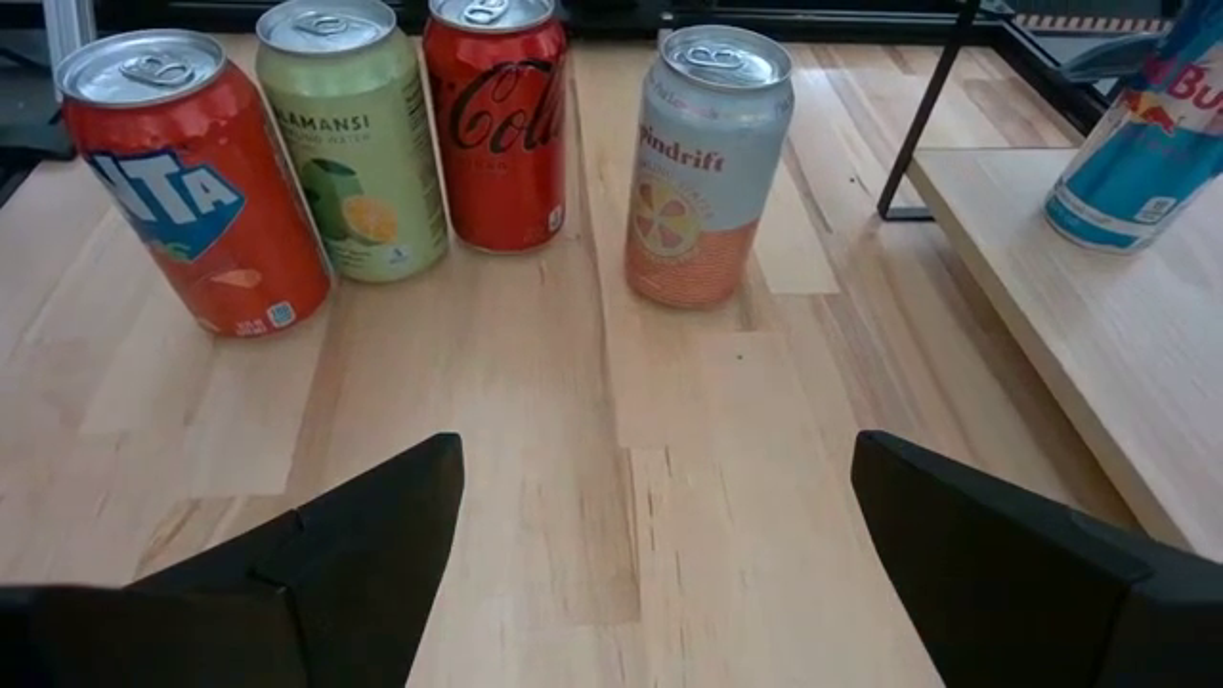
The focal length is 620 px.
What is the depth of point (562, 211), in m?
0.349
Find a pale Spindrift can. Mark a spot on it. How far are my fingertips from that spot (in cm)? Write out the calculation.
Where the fingertips would meet: at (667, 454), depth ≈ 10.9 cm
Pale Spindrift can: at (706, 163), depth ≈ 25.8 cm
Ahead = object depth - fingertip depth = 25.8 - 10.9 = 14.9 cm
Right of the fingertips ≈ 3.1 cm
Down from the fingertips ≈ -9.6 cm
Distance = sqrt(ahead^2 + right^2 + down^2) = sqrt(14.9^2 + 3.1^2 + (-9.6)^2) = 18.0 cm
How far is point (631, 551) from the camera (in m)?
0.244
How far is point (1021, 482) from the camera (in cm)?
27.5
